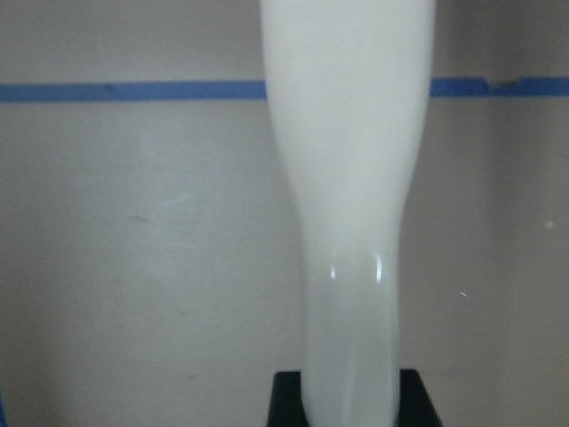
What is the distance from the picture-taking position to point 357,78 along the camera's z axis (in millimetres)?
126

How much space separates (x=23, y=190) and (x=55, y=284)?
6.0cm

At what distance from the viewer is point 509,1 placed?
10.70 inches

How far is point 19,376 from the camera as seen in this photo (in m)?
0.38

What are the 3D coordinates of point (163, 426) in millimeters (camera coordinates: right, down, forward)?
(-78, 138, 385)

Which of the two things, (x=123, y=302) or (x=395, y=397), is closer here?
(x=395, y=397)

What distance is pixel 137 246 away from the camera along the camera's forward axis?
1.105ft

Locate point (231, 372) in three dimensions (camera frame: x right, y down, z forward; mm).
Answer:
(-32, 98, 365)

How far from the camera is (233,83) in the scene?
0.30 meters

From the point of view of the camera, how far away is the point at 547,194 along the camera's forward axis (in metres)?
0.30

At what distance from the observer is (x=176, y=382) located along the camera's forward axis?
0.37 meters

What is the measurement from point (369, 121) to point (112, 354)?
29.0 centimetres

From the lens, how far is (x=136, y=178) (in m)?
0.32

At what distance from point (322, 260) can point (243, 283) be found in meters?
0.21

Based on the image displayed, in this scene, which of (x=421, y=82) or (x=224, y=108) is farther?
(x=224, y=108)

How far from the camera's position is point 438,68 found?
288 millimetres

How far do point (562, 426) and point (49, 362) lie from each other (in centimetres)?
32.3

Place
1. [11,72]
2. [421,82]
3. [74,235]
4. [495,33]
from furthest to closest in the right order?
[74,235] → [11,72] → [495,33] → [421,82]

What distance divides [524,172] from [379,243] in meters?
0.20

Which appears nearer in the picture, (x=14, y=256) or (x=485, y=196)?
(x=485, y=196)

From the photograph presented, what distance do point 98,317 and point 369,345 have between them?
0.853 ft

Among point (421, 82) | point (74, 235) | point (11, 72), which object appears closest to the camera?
point (421, 82)

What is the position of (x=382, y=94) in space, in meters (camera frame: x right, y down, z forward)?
(0.022, -0.026, 0.127)
